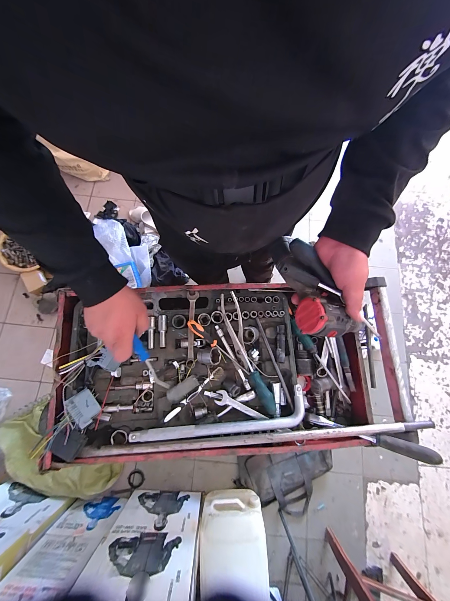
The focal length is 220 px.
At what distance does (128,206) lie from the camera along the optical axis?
150.8cm

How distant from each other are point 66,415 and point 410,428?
72.9 cm

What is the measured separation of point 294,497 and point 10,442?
1.448 m

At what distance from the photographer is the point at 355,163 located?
1.050 feet

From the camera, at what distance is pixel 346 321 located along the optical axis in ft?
1.167

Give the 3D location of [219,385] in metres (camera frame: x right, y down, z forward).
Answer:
(-0.014, 0.202, 0.522)

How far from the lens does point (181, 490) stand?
113.3 centimetres

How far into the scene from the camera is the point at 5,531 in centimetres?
79.4

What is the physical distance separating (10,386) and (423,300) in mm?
2475

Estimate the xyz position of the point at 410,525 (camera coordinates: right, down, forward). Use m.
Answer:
(0.947, 1.143, 1.116)

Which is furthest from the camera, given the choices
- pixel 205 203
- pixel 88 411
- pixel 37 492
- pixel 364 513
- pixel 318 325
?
pixel 364 513

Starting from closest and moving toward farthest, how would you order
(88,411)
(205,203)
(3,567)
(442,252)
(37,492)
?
(205,203)
(88,411)
(3,567)
(37,492)
(442,252)

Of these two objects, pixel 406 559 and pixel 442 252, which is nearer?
pixel 406 559

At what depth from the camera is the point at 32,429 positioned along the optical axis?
112.9 centimetres

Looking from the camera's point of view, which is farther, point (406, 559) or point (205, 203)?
point (406, 559)

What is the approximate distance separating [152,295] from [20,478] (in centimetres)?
124.3

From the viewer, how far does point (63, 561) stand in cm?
76.0

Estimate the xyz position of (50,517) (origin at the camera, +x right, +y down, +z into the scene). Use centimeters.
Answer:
(-71.8, 89.5, 90.4)

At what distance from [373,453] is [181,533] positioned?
3.393 ft

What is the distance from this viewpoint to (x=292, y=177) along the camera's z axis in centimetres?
26.2

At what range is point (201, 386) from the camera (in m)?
0.514

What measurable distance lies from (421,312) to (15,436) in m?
2.395

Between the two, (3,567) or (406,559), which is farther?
(406,559)
